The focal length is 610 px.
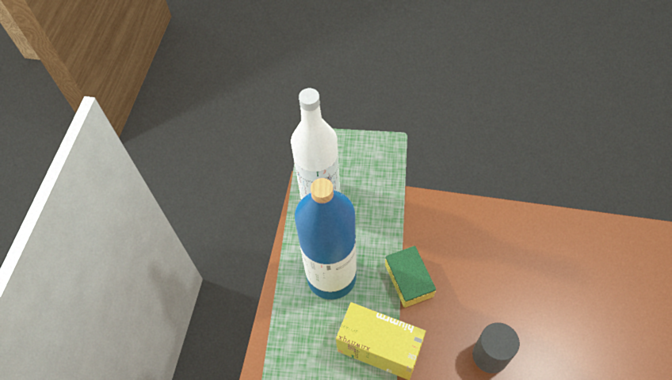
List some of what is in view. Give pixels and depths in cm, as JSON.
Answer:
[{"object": "cylinder", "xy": [495, 347], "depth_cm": 93.1}, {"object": "sponge", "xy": [410, 276], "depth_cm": 104.1}, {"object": "bottle", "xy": [314, 146], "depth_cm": 97.4}, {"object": "box", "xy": [379, 340], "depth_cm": 94.8}]

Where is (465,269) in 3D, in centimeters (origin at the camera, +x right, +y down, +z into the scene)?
(23.0, 14.2, 108.4)

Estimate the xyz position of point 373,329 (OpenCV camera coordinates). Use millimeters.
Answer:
(59, 219, 957)

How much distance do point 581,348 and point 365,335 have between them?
1.194ft

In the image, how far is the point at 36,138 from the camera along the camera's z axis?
2182mm

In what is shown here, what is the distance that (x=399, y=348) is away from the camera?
941 millimetres

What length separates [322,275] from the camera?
0.972 meters

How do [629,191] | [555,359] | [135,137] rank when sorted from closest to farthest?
[555,359] → [629,191] → [135,137]

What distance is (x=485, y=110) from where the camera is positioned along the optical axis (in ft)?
7.131

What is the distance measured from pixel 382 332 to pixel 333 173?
28.1 cm

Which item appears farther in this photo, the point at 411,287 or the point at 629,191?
the point at 629,191

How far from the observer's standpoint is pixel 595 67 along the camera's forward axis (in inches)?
88.74

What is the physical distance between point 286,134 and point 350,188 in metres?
1.017

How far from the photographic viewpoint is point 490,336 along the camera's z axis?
3.082 ft

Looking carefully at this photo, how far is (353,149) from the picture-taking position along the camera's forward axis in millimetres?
1220

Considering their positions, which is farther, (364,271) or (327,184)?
(364,271)

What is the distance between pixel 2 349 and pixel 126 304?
0.422 meters

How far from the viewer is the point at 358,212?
1148mm
